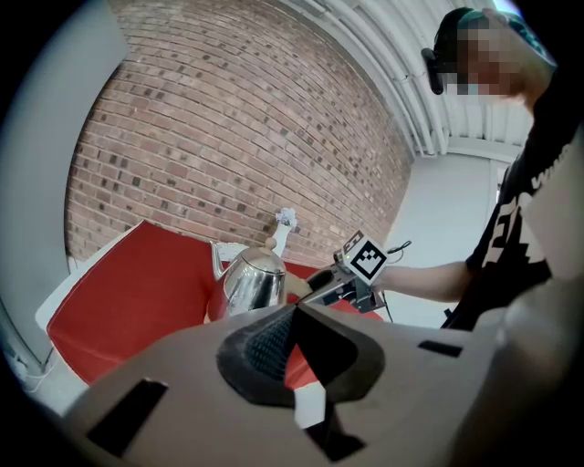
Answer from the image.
Would the shiny steel kettle at pixel (252,279) be more than 50 cm from the camera in this shot?
Answer:
no
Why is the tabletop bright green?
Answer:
It's red, not green.
What distance separates point (388,129) from the camera? No need to be exact.
Answer:
About 103 cm from the camera.
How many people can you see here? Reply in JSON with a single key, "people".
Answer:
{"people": 1}
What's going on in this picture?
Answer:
A person in a dark top holds a gripper with a black-and-white square marker near a shiny metal kettle on a red surface, with a brick wall behind.
